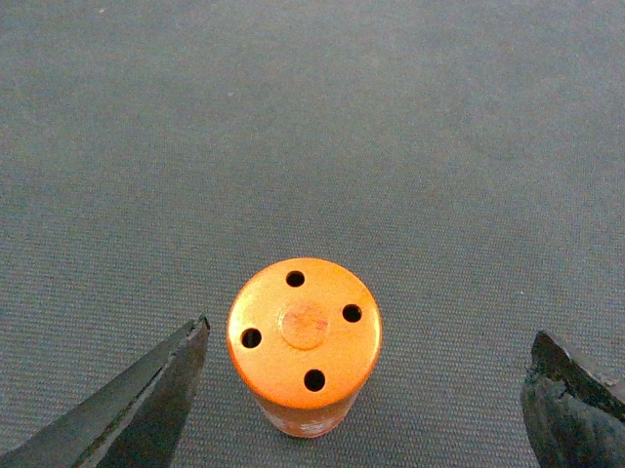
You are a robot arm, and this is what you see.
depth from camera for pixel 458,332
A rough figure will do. 20 centimetres.
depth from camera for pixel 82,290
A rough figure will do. 20 centimetres.
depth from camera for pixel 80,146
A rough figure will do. 26 centimetres.
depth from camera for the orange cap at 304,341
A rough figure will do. 11 centimetres.
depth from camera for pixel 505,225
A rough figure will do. 24 centimetres.
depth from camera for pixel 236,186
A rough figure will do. 25 centimetres.
